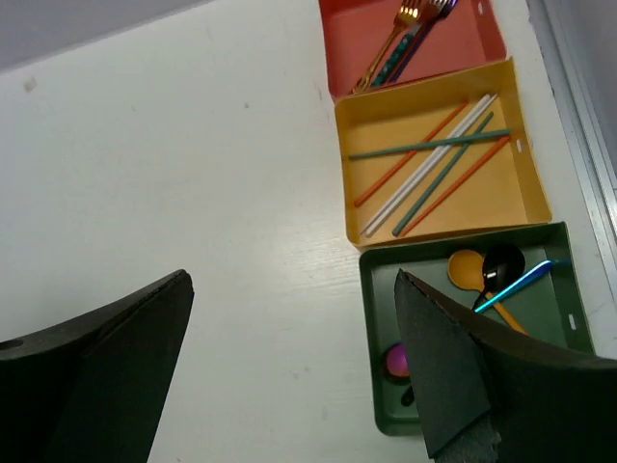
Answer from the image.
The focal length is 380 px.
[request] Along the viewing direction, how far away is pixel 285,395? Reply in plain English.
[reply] The camera sees pixel 285,395 at a depth of 17.6 in.
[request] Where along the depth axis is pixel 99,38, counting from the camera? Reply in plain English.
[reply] Pixel 99,38 appears at a camera distance of 26.7 in.
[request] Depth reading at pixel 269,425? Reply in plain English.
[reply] The distance between the lens and pixel 269,425 is 17.5 in.
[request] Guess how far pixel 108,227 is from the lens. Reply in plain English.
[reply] Pixel 108,227 has a depth from the camera of 22.8 in.
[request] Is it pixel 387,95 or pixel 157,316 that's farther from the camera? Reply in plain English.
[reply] Comparing pixel 387,95 with pixel 157,316, the object at greater depth is pixel 387,95.
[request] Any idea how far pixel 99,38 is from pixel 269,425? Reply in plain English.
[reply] The segment joining pixel 99,38 and pixel 269,425 has a length of 28.1 in.
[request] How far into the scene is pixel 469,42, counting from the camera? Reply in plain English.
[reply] From where the picture was taken, pixel 469,42 is about 19.0 in away.
